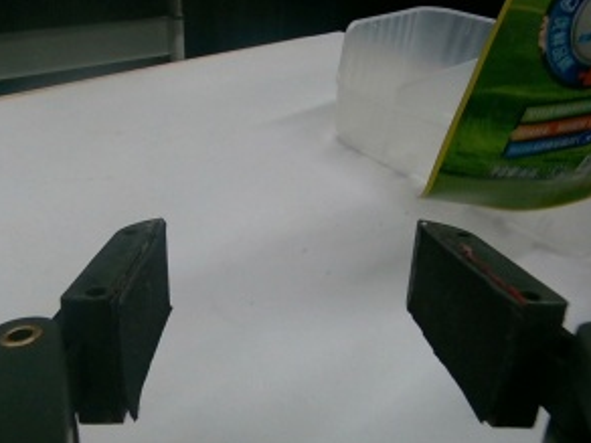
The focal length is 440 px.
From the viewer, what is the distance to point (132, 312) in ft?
0.241

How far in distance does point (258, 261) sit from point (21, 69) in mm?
1593

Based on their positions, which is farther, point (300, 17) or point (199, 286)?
point (300, 17)

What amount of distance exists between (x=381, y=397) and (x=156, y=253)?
0.150 m

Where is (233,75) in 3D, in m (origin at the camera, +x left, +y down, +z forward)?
(0.070, -0.164, 0.492)

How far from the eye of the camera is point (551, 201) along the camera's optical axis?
0.217 metres

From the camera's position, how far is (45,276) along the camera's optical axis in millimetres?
230

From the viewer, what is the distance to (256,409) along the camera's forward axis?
18.8 centimetres

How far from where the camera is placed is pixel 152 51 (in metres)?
1.681

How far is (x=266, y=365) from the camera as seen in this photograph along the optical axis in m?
0.206

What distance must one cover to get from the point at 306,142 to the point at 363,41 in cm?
9.3

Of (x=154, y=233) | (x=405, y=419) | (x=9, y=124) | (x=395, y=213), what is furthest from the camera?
(x=9, y=124)

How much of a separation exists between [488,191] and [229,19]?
1736mm

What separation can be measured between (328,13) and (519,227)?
1.340m

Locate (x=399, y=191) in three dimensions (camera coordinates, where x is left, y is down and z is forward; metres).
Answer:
(-0.077, -0.023, 0.340)

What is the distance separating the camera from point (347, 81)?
0.365 m

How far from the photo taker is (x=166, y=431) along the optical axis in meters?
0.174

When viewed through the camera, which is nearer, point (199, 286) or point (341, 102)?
point (199, 286)

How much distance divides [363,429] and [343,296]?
76mm

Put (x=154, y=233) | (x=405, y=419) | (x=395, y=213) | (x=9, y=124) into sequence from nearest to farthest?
(x=154, y=233) → (x=405, y=419) → (x=395, y=213) → (x=9, y=124)

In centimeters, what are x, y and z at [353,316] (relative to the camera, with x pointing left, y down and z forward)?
(-3.0, 5.0, 23.7)

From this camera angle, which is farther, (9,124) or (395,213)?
(9,124)

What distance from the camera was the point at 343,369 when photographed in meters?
0.211
